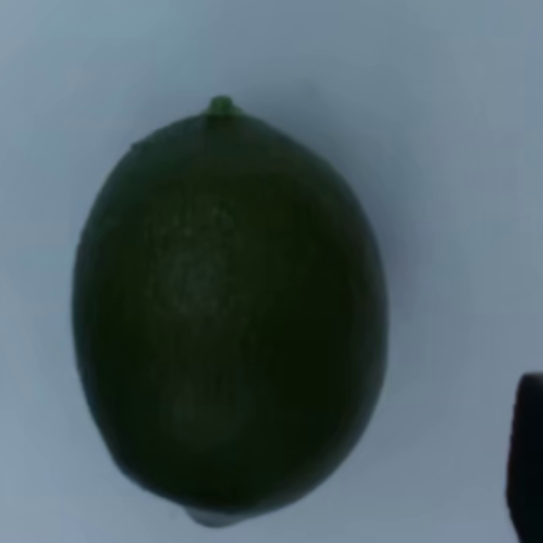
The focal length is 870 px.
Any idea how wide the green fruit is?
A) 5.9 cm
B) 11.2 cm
A
